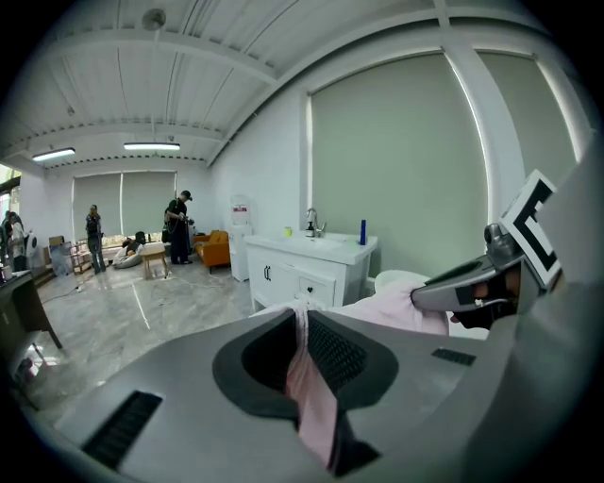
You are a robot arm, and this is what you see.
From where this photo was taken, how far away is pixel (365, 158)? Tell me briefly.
Pixel (365, 158) lies at roughly 108.0 cm from the camera.
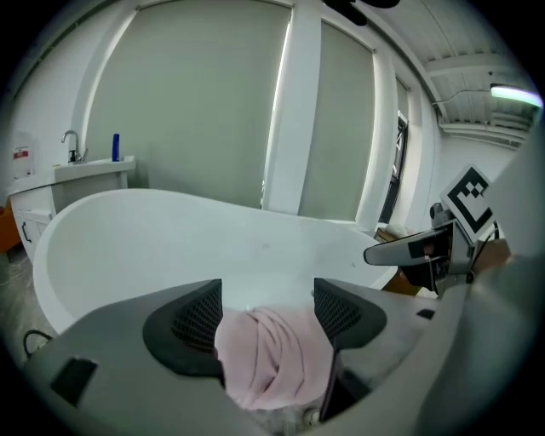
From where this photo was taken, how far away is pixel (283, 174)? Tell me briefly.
Pixel (283, 174) lies at roughly 74.0 cm from the camera.
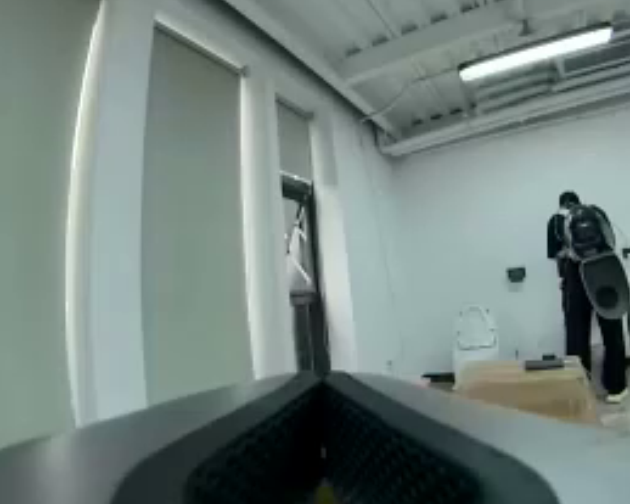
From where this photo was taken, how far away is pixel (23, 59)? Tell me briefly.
Pixel (23, 59) lies at roughly 109.9 cm from the camera.
